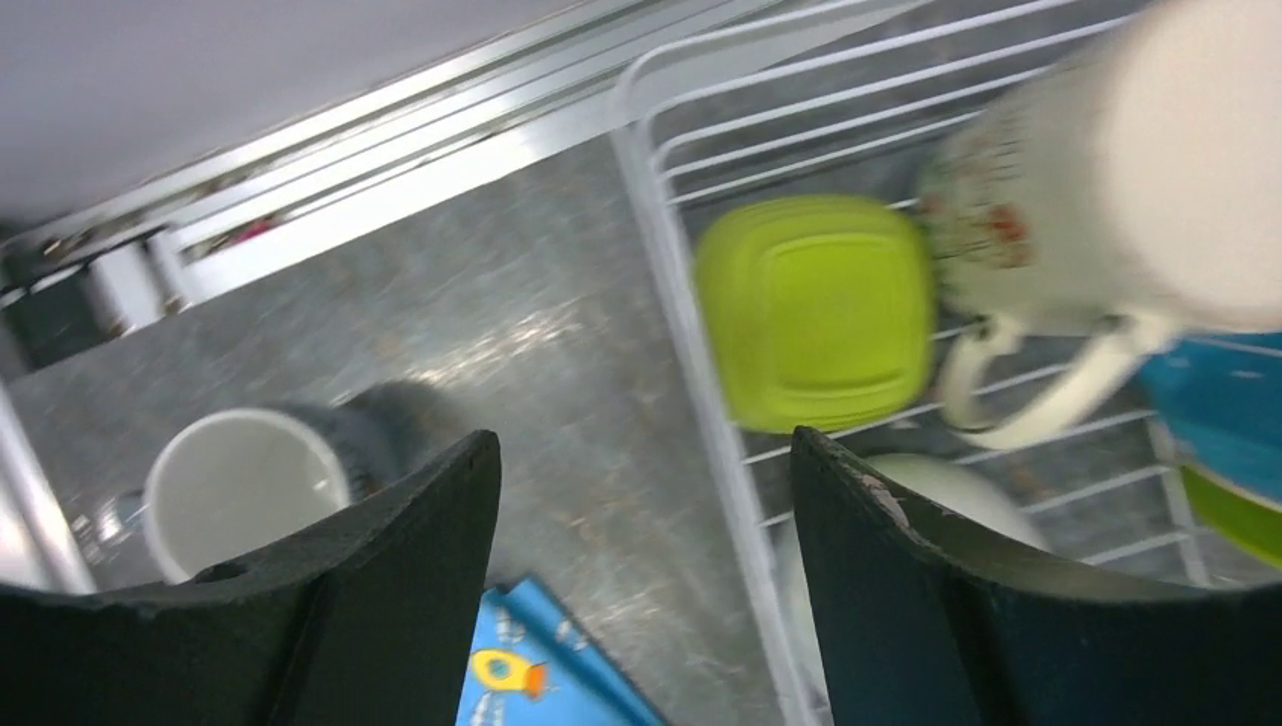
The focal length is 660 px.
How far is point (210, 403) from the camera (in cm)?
30.5
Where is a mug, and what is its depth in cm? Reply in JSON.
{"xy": [1101, 192], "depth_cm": 17.8}
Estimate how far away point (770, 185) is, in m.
0.313
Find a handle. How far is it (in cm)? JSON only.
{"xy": [1133, 336], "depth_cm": 19.0}
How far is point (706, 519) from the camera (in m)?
0.316
